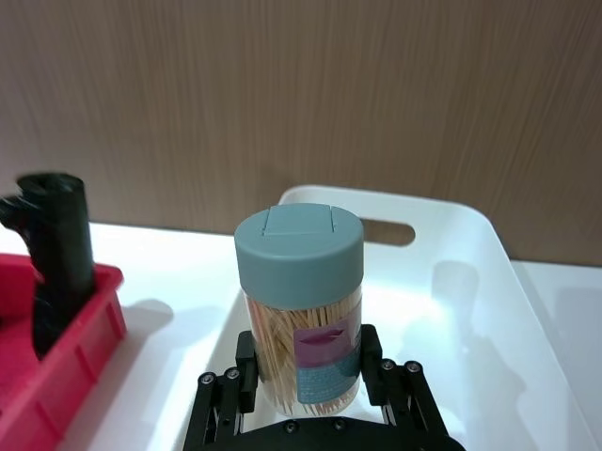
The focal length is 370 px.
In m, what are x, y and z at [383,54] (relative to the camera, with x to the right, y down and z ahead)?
(0.082, -0.168, 0.360)

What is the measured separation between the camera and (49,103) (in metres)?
0.42

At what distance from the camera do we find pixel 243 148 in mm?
432

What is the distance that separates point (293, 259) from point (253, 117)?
330 mm

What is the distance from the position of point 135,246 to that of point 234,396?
0.40m

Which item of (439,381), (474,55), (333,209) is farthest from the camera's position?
(474,55)

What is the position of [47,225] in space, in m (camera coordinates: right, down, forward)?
(-0.178, 0.000, 0.259)

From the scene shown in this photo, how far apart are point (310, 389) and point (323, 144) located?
32.3 cm

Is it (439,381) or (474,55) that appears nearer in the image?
(439,381)

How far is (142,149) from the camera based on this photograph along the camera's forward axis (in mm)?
446

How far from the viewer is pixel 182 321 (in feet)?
1.23

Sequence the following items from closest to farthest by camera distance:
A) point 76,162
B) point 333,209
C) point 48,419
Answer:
1. point 333,209
2. point 48,419
3. point 76,162

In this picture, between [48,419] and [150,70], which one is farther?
[150,70]

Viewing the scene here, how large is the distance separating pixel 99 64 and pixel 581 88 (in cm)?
49.3

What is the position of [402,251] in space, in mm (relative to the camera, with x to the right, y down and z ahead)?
(108, 27, 389)

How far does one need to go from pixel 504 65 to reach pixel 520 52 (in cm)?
1.6

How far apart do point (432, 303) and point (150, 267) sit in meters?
0.33

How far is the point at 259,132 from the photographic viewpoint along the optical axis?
1.375ft

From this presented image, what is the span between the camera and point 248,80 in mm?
388

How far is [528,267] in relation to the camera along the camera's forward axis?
467 millimetres

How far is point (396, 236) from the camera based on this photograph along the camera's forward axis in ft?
1.54

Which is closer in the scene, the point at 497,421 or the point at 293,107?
the point at 497,421

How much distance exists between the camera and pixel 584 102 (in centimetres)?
36.3
